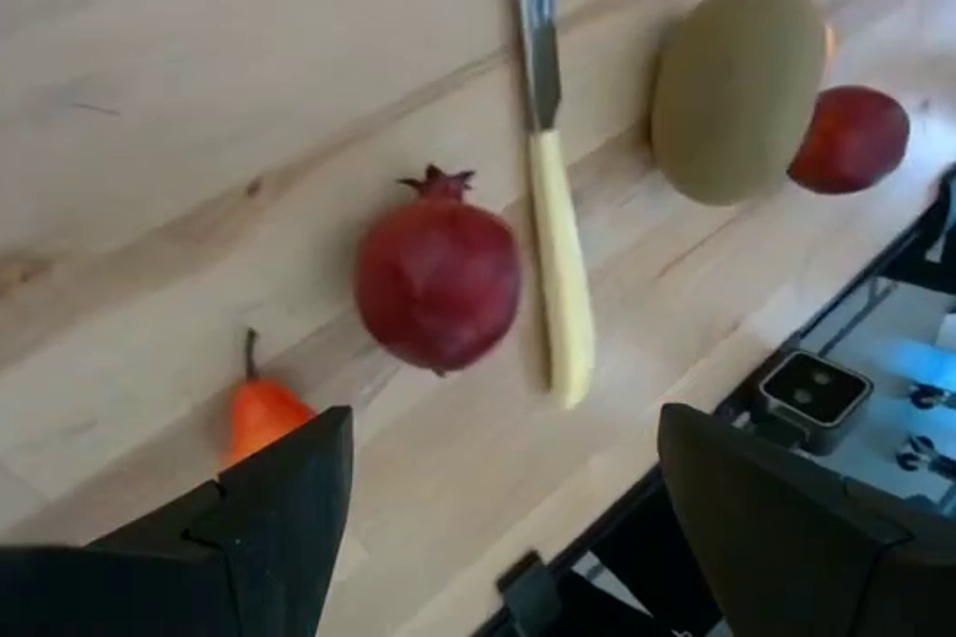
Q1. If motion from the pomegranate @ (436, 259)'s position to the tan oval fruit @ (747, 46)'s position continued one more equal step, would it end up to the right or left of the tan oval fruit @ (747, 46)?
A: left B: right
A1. B

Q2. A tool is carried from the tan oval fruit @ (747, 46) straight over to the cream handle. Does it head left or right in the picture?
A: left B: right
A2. A

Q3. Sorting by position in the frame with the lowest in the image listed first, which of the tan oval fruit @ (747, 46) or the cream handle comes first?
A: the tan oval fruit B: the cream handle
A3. B

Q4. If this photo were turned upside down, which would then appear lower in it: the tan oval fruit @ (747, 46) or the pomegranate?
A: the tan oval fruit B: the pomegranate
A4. A

